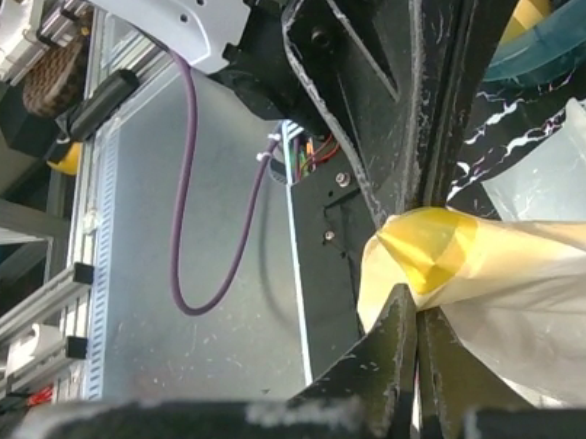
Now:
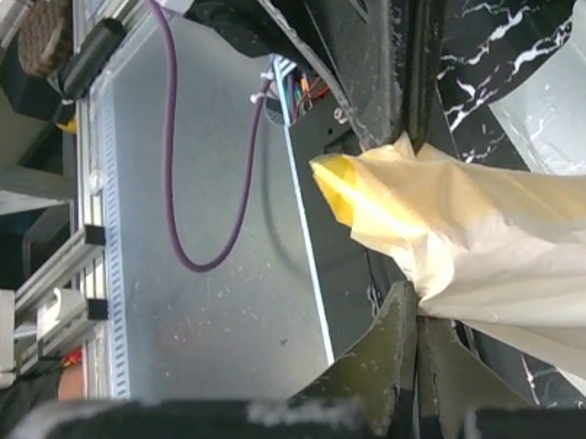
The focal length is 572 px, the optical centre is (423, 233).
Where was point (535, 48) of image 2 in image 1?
[526, 136]
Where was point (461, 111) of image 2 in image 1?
[455, 185]
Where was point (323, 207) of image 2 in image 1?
[318, 263]
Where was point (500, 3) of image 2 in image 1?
[498, 93]
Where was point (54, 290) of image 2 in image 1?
[32, 325]
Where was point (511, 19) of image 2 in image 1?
[506, 108]
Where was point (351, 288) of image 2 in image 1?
[338, 343]
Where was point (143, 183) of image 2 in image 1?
[139, 227]
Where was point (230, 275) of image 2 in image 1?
[218, 322]
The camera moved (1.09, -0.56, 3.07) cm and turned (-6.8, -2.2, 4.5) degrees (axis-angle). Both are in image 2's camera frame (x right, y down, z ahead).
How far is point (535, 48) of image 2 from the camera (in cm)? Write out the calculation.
Same point in image 1: (526, 136)
Lens distortion: small
With the camera's turn undone = (526, 136) rotated by (6.8, 2.2, -4.5) degrees = (541, 54)
Disparity in x = 541 - 535 = 6 px, too small to triangulate
Depth by eye ≈ 40.2 cm
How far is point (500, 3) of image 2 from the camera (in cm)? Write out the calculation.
Same point in image 1: (498, 93)
Lens distortion: small
With the camera's turn undone = (498, 93) rotated by (6.8, 2.2, -4.5) degrees = (509, 11)
Disparity in x = 509 - 500 = 9 px, too small to triangulate
Depth by eye ≈ 42.7 cm
